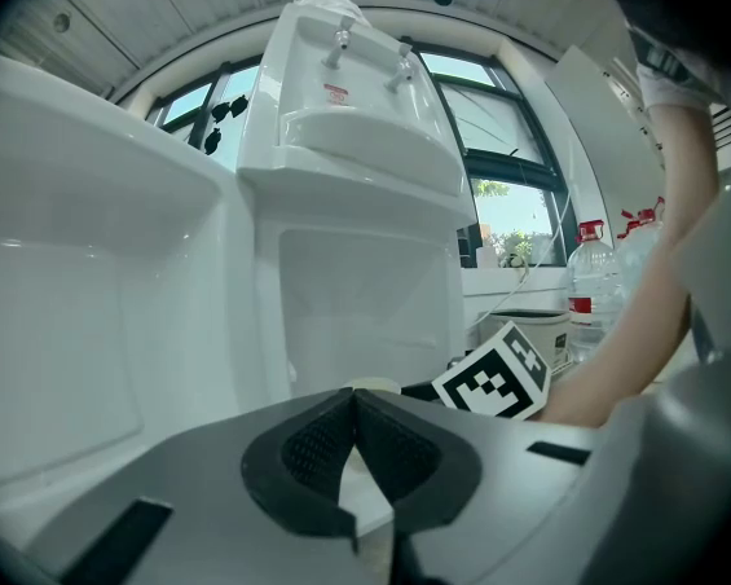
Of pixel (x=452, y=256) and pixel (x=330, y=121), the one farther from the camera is pixel (x=452, y=256).
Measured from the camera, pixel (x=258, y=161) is 10.9 cm away.
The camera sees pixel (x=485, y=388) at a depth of 13.3 cm.
